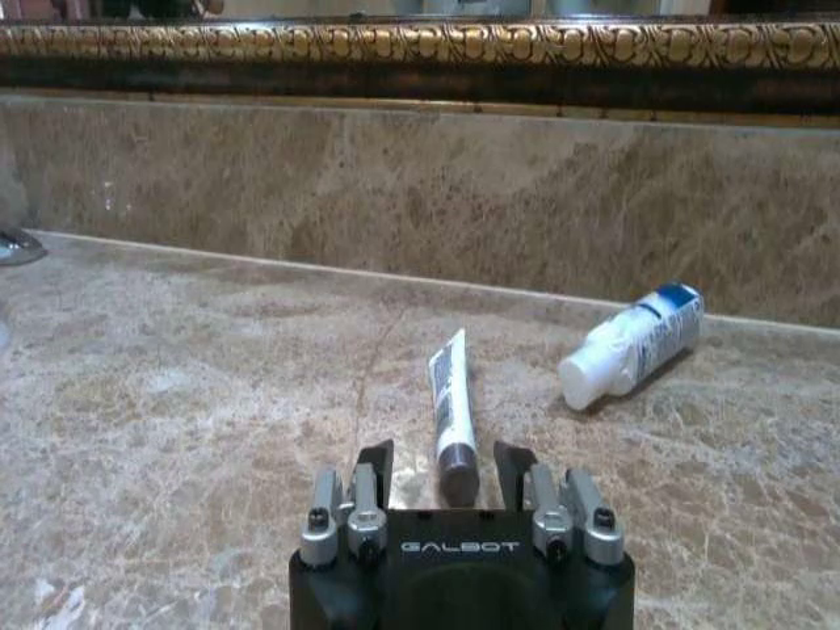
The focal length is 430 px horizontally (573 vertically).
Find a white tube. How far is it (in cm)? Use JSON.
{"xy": [452, 400], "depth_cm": 25.4}
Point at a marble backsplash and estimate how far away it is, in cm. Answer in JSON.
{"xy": [393, 171], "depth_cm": 40.6}
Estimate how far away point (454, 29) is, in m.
0.358
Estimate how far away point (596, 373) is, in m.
0.272
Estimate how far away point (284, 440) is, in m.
0.258
